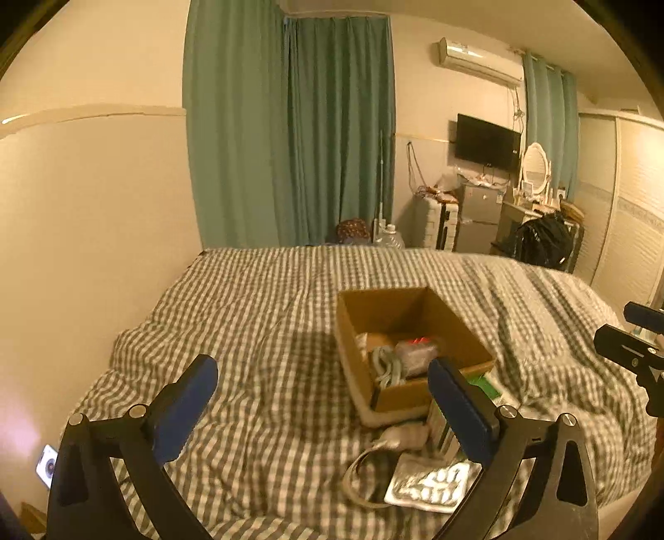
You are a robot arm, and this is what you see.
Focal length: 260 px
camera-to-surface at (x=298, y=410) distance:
35 centimetres
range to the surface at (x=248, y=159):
124 centimetres
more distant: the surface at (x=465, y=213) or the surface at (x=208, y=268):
the surface at (x=465, y=213)
